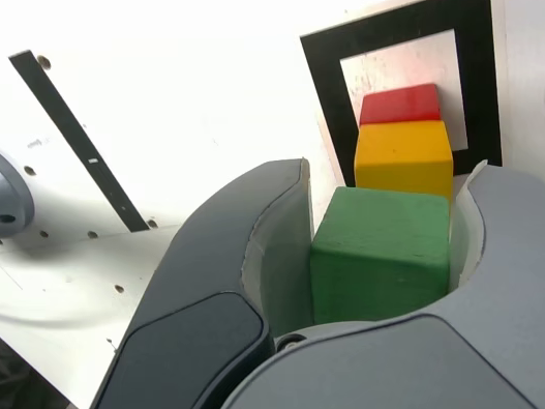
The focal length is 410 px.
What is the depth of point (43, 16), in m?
0.24
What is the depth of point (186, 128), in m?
0.27
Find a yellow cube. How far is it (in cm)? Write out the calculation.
Pixel: (404, 156)
Opposite edges: (355, 161), (451, 161)
Apparent size = 451 - 355 = 96 px
Actual size: about 3.9 cm
Depth = focal length * actual size / apparent size = 410 * 3.9 / 96 = 16.7 cm
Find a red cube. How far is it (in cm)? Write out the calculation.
Pixel: (400, 105)
Opposite edges: (361, 108), (440, 101)
Apparent size = sqrt((440 - 361)^2 + (108 - 101)^2) = 79 px
Actual size: about 4.1 cm
Depth = focal length * actual size / apparent size = 410 * 4.1 / 79 = 21.3 cm
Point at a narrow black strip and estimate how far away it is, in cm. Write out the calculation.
Pixel: (74, 137)
Opposite edges: (19, 54), (138, 230)
Apparent size = sqrt((138 - 19)^2 + (230 - 54)^2) = 212 px
Actual size: about 14.7 cm
Depth = focal length * actual size / apparent size = 410 * 14.7 / 212 = 28.4 cm
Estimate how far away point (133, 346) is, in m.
0.07
